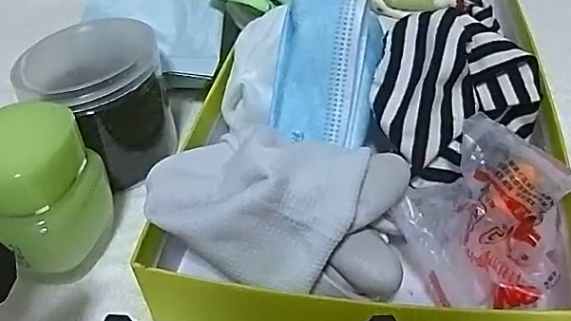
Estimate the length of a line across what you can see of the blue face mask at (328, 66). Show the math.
Real span ≈ 3.8 cm
Edges: (278, 58), (373, 74)
Span in the image = √((373 - 278)² + (74 - 58)²) = 96 px
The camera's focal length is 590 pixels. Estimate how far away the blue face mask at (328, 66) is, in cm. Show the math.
Depth = focal length · real span / span in the image = 590 · 3.8 / 96 = 23.4 cm
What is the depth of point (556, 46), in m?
0.331
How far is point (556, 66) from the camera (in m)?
0.314
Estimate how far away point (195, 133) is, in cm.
24.7
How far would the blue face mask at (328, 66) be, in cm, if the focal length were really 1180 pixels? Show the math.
Depth = focal length · real span / span in the image = 1180 · 3.8 / 96 = 46.7 cm
